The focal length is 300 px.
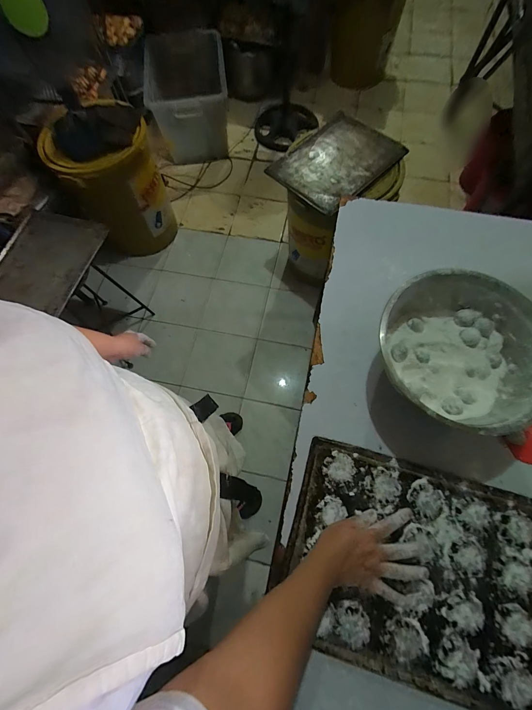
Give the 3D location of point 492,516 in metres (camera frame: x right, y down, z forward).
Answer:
(0.415, 0.296, 0.545)

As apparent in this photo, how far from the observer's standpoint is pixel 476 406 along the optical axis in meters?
0.578

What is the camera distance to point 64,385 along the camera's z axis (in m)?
0.203

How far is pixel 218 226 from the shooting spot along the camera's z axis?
1.655 m

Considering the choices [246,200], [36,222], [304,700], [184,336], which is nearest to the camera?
[304,700]

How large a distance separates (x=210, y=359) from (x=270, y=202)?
0.960 meters

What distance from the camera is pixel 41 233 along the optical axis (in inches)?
40.53

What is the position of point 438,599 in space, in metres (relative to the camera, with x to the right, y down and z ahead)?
(0.296, 0.419, 0.510)

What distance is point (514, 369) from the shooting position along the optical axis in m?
0.575

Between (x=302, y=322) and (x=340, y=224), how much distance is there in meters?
0.694

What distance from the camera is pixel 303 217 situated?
1160 millimetres

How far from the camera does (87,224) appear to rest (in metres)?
1.056

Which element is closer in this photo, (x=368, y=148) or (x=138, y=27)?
(x=368, y=148)

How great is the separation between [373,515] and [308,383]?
0.268 meters

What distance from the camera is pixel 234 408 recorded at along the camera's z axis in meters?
1.344

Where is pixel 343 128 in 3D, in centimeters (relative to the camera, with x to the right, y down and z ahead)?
(31.2, -90.9, 119.1)

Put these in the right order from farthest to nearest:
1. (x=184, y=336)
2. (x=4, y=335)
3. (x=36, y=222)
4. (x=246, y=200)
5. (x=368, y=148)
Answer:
(x=246, y=200) → (x=184, y=336) → (x=368, y=148) → (x=36, y=222) → (x=4, y=335)

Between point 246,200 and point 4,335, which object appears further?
point 246,200

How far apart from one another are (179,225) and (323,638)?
5.806ft

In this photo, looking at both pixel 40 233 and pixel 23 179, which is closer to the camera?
pixel 40 233

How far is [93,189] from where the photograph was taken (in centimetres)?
127.5

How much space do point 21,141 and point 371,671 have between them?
6.236ft

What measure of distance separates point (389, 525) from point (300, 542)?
163 mm
